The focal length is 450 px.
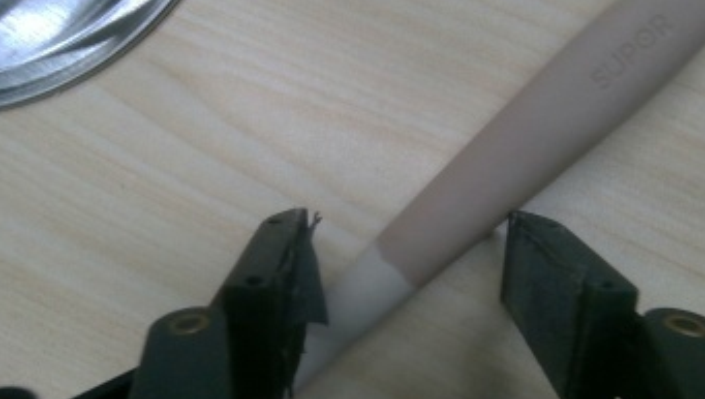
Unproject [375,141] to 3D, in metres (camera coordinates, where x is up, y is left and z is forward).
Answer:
(0.015, -0.006, 0.121)

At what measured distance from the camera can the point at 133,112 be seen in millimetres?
125

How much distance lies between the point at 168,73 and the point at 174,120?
0.55 inches

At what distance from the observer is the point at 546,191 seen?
11.4 cm

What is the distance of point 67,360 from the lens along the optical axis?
115mm

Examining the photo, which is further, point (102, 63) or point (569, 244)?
point (102, 63)

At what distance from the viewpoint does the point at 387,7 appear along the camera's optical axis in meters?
0.13

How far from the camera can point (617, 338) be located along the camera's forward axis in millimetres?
66

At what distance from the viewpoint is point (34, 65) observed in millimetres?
126

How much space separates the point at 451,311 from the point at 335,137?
55 millimetres

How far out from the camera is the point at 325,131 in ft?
0.40

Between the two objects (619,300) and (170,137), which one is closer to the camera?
(619,300)

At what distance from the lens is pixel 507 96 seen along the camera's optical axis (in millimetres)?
121

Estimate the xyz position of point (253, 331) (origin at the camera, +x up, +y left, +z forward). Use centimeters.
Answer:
(-2.0, 1.5, 6.8)

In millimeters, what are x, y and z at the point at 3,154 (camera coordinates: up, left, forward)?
(12, 95, 125)

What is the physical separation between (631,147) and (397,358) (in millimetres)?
83

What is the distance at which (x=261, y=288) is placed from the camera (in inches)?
2.65

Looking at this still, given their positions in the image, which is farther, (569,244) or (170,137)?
(170,137)

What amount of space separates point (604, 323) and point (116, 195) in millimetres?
117

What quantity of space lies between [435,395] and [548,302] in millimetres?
48

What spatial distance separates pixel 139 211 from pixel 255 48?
5.4cm
